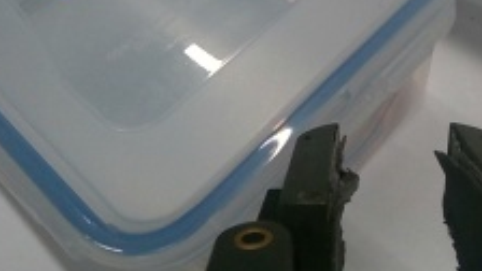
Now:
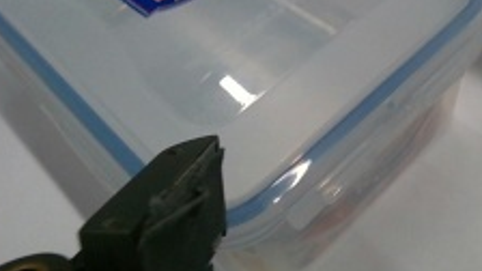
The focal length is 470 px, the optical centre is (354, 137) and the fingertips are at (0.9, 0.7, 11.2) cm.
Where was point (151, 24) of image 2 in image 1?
[69, 5]
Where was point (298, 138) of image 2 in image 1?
[245, 135]
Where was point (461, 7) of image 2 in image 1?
out of view
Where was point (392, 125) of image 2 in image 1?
[349, 119]
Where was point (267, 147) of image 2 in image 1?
[208, 147]
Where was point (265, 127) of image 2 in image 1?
[209, 121]
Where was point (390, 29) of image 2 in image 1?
[349, 1]
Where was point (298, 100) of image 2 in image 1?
[246, 87]
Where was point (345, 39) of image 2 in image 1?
[298, 15]
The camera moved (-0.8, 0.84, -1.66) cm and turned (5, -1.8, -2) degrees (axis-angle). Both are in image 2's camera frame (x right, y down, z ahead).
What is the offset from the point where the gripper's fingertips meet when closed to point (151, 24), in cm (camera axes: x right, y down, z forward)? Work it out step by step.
In image 1: (69, 5)
Lens distortion: small
Without the rotation = (69, 5) rotated by (-5, 1.8, 2) degrees = (98, 41)
Parallax in x = 98 - 151 = -53 px
Pixels from centre = 98 - 354 = -256 px
Depth = (focal length * move right - pixels from centre * move ahead) / parallax = (470 * (-0.8) - (-256) * (-1.66)) / (-53) = (-376 - 424.96) / (-53) = -800.96 / (-53) = 15.1 cm
Right of the camera = (x - centre x) * depth / focal length = (151 - 354) * 15.1 / 470 = -6.5 cm
Down from the camera = (y - centre y) * depth / focal length = (24 - 137) * 15.1 / 470 = -3.6 cm
Offset = (right, down, depth) - fingertips = (-6.5, -3.6, 15.1) - (0.9, 0.7, 11.2) = (-7.4, -4.3, 3.9) cm
Would closing now pinch that exact spot? no
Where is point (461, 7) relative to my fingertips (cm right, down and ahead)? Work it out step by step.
In image 1: out of view, so can't triangulate
Depth ≈ 15.1 cm
Right of the camera = (x - centre x) * depth / focal length = (461 - 354) * 15.1 / 470 = 3.4 cm
Down from the camera = (y - centre y) * depth / focal length = (7 - 137) * 15.1 / 470 = -4.2 cm
Offset = (right, down, depth) - fingertips = (3.4, -4.2, 15.1) - (0.9, 0.7, 11.2) = (2.5, -4.9, 3.9) cm
Would closing now pinch that exact spot? no
